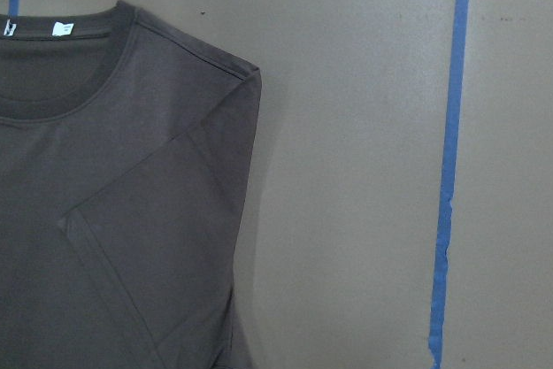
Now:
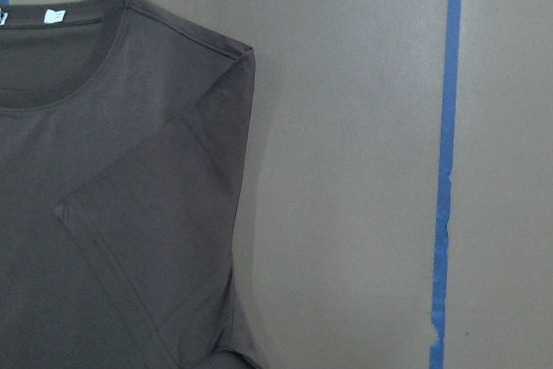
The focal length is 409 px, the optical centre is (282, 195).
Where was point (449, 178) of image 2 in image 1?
[449, 204]
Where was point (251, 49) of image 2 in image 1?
[258, 69]
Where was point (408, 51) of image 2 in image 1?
[413, 77]
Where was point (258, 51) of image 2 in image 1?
[265, 71]
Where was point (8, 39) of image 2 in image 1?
[16, 50]
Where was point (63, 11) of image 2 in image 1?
[71, 25]
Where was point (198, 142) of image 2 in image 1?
[202, 160]
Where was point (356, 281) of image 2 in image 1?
[355, 304]
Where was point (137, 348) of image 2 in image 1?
[136, 363]
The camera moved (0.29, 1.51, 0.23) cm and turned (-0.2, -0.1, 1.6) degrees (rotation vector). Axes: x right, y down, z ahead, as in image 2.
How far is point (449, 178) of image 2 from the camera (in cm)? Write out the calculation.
In image 1: (449, 204)
Lens distortion: small
With the camera's turn undone = (449, 204) rotated by (0.2, 0.1, -1.6) degrees = (450, 198)
Disparity in y = 198 - 178 = 20 px
Pixels from centre = 198 - 195 = 3 px
Depth = (focal length × move down - pixels from centre × move ahead) / disparity = (409 × 1.51 - 3 × 0.23) / 20 = (617.59 - 0.69) / 20 = 616.9 / 20 = 30.8 cm
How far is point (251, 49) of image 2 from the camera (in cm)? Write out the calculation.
In image 1: (258, 69)
Lens distortion: small
With the camera's turn undone = (258, 69) rotated by (0.2, 0.1, -1.6) degrees = (255, 68)
Disparity in y = 68 - 49 = 19 px
Pixels from centre = 68 - 195 = -127 px
Depth = (focal length × move down - pixels from centre × move ahead) / disparity = (409 × 1.51 - (-127) × 0.23) / 19 = (617.59 - (-29.21)) / 19 = 646.8 / 19 = 34.0 cm
